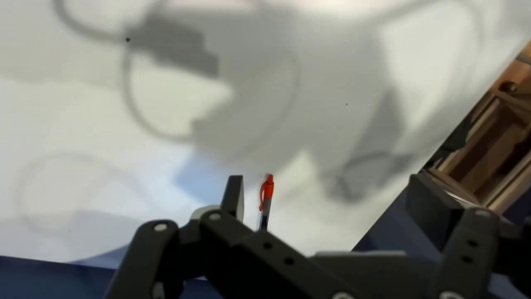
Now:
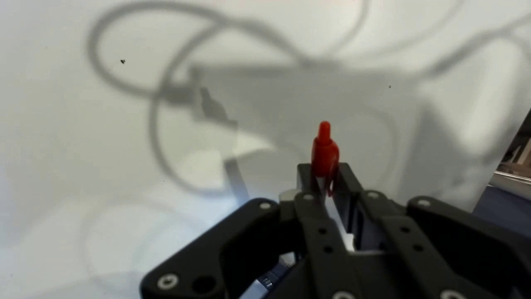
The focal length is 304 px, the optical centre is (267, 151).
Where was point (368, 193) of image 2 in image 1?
on the gripper
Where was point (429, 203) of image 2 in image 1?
on the gripper
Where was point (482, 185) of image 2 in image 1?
[397, 191]
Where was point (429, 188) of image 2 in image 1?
[358, 187]
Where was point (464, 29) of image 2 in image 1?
[412, 73]
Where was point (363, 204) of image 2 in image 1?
on the gripper
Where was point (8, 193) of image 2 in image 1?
out of view
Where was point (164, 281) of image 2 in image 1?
on the gripper
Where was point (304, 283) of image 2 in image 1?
on the gripper
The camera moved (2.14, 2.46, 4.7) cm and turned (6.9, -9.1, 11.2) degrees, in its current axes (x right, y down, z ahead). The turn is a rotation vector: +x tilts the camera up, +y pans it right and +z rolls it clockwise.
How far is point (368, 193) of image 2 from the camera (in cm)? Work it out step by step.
Match in image 1: it moves with the camera, so can't triangulate
Depth ≈ 13.0 cm
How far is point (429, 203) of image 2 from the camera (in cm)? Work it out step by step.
Match in image 1: it moves with the camera, so can't triangulate
Depth ≈ 11.9 cm
